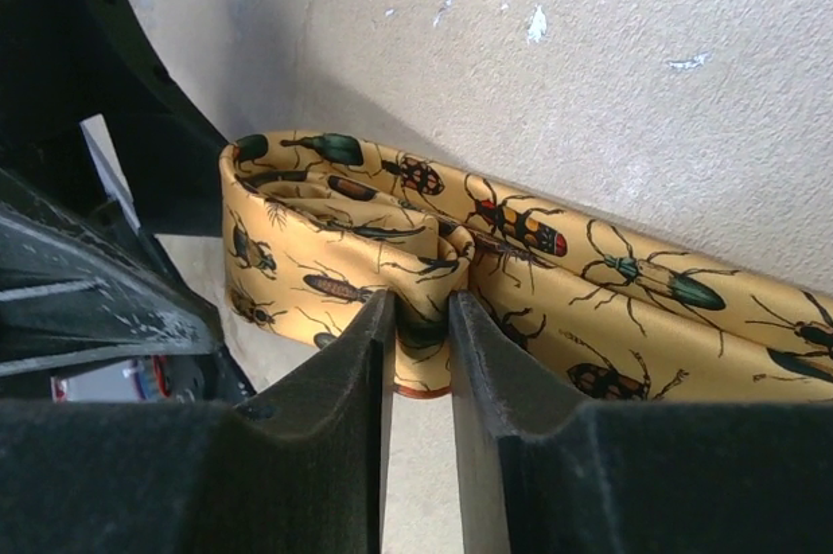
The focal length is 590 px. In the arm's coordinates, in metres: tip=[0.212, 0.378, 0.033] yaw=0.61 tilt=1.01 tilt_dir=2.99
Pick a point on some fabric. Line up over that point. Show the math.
Fabric: pixel (355, 218)
Going straight down, the gripper lands at: (421, 300)
Gap right in the picture ≈ -0.018 m
Gap up in the picture ≈ 0.020 m
Picture right, in the arm's axes = (cos(yaw), sin(yaw)) = (cos(0.61), sin(0.61)) = (0.820, 0.573)
Picture up, in the arm's axes = (-sin(yaw), cos(yaw)) = (-0.573, 0.820)
Move = gap right × picture right + gap up × picture up = -0.018 × (0.820, 0.573) + 0.020 × (-0.573, 0.820) = (-0.026, 0.006) m
Goal = tip + move = (0.212, 0.378) + (-0.026, 0.006) = (0.186, 0.384) m
Distance to move = √((-0.026)² + 0.006²) = 0.027 m
Lined up before the move (within 0.02 m)? 0.027 ≥ 0.02, so no
